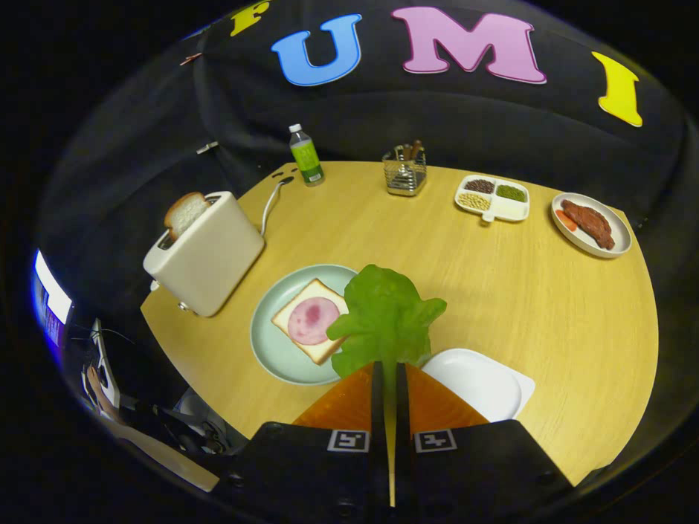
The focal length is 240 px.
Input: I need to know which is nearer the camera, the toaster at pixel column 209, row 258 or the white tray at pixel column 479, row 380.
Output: The white tray
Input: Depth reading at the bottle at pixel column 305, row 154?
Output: 586 millimeters
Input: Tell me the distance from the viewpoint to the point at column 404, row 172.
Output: 484 millimeters
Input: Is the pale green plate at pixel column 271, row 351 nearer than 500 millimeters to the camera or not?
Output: Yes
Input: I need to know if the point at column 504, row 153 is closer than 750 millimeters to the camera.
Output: Yes
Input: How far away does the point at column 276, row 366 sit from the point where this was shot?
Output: 294 millimeters
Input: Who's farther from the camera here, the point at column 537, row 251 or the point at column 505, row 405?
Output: The point at column 537, row 251
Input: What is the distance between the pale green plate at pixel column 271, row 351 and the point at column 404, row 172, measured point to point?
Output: 462 millimeters
